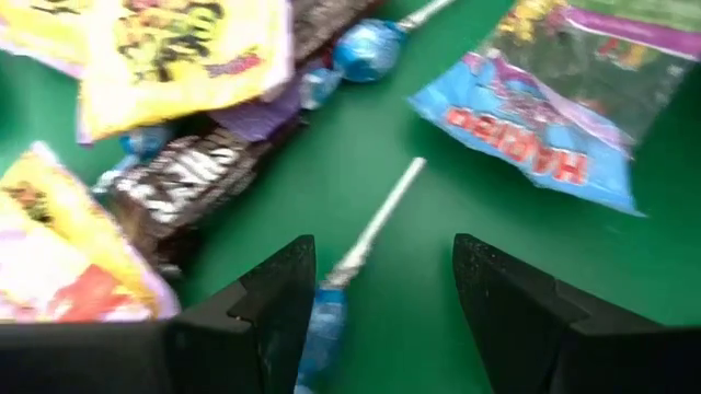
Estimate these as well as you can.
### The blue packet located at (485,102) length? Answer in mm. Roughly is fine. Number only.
68

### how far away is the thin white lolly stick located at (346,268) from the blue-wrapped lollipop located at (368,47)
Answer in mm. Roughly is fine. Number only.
74

